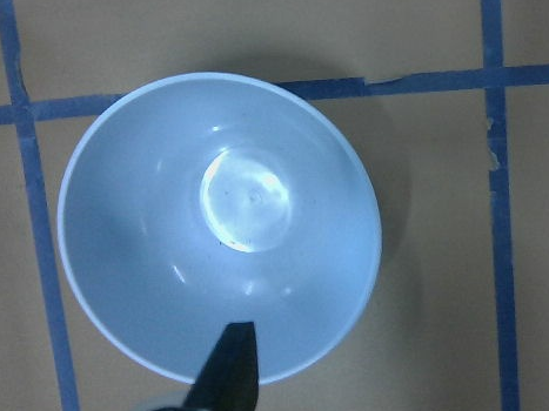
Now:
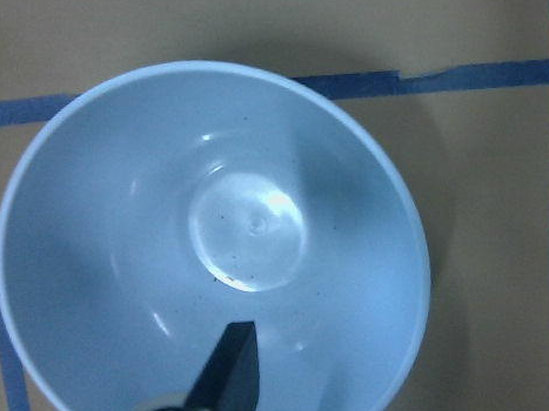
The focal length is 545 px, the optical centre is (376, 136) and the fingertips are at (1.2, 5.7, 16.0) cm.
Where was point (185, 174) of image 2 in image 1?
[197, 158]
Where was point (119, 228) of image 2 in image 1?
[147, 201]
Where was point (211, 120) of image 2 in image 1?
[216, 116]
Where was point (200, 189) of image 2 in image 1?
[209, 170]
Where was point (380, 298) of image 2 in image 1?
[348, 254]
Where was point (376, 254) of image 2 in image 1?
[346, 221]
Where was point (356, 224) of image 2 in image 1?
[331, 199]
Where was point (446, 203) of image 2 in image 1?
[402, 182]
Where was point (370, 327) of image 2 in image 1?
[340, 276]
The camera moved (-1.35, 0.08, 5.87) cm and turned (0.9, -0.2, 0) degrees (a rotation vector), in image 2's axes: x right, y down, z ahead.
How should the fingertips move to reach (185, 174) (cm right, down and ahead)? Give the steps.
In image 1: (197, 158)
Lens distortion: small
With the camera's turn undone = (197, 158) rotated by (-0.9, 0.2, 0) degrees = (199, 167)
Shift in x = 199 - 185 = 14 px
Pixels from centre = 199 - 376 = -177 px
Depth = (focal length · move right - pixels from centre · move ahead) / shift = (545 · (-1.35) - (-177) · 5.87) / 14 = (-735.75 - (-1038.99)) / 14 = 303.24 / 14 = 21.7 cm
Right of the camera = (x - centre x) · depth / focal length = (185 - 376) · 21.7 / 545 = -7.6 cm
Down from the camera = (y - centre y) · depth / focal length = (174 - 136) · 21.7 / 545 = 1.5 cm
Offset = (right, down, depth) - fingertips = (-7.6, 1.5, 21.7) - (1.2, 5.7, 16.0) = (-8.8, -4.2, 5.7) cm
Between the fingers? no
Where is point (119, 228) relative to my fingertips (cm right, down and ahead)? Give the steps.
In image 1: (147, 201)
Lens distortion: small
With the camera's turn undone = (147, 201) rotated by (-0.9, 0.2, 0) degrees = (149, 210)
Shift in x = 149 - 119 = 30 px
Pixels from centre = 149 - 376 = -227 px
Depth = (focal length · move right - pixels from centre · move ahead) / shift = (545 · (-1.35) - (-227) · 5.87) / 30 = (-735.75 - (-1332.49)) / 30 = 596.74 / 30 = 19.9 cm
Right of the camera = (x - centre x) · depth / focal length = (119 - 376) · 19.9 / 545 = -9.4 cm
Down from the camera = (y - centre y) · depth / focal length = (228 - 136) · 19.9 / 545 = 3.4 cm
Offset = (right, down, depth) - fingertips = (-9.4, 3.4, 19.9) - (1.2, 5.7, 16.0) = (-10.6, -2.3, 3.9) cm
Between the fingers? no
